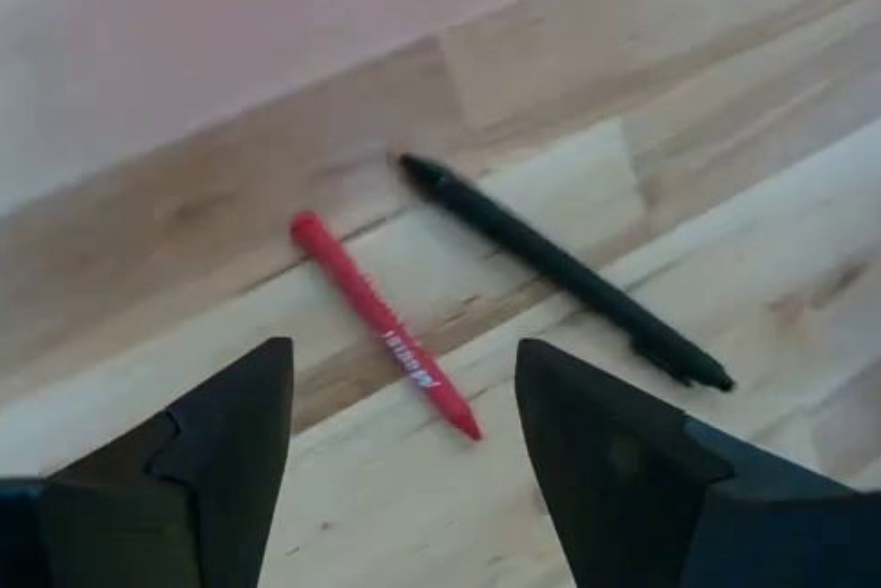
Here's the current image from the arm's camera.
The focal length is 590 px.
Prompt: Is the gripper going to be short of the black pen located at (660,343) even after moving 3.1 centimetres in the direction it points?
Response: Yes

Prompt: Do you know how far the fingertips are from the red crayon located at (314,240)? (in cm)
Response: 6.1 centimetres

Prompt: How far left or right of the fingertips is the black pen? (in cm)
Response: Right 8.9 centimetres

